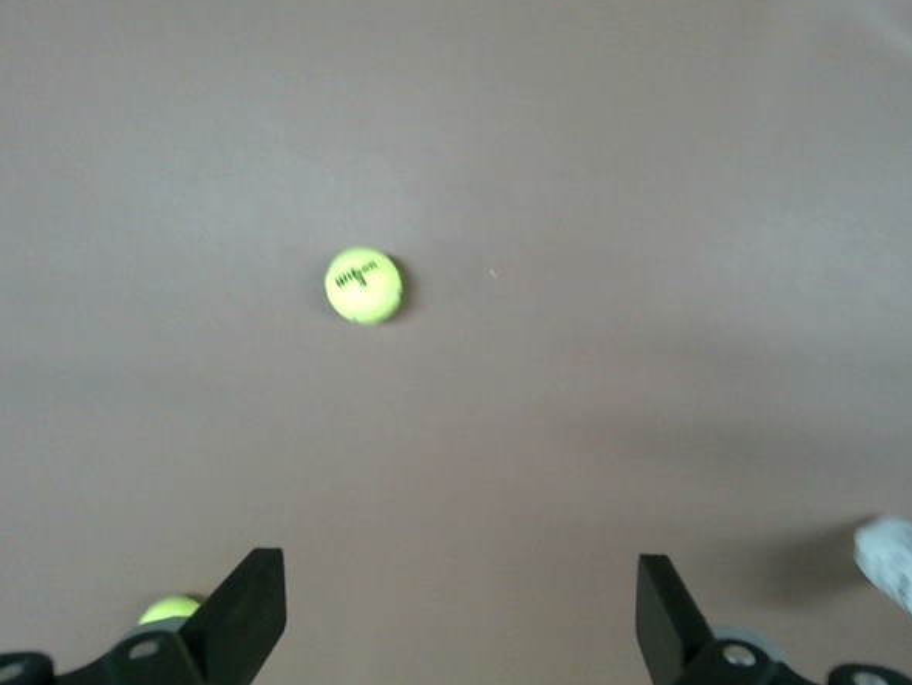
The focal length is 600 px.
Q1. The ball @ column 362, row 276: offset from the fingertips, in the hand frame? Give it in centimetres.
A1. 11.3 centimetres to the left; 10.5 centimetres up; 38.3 centimetres forward

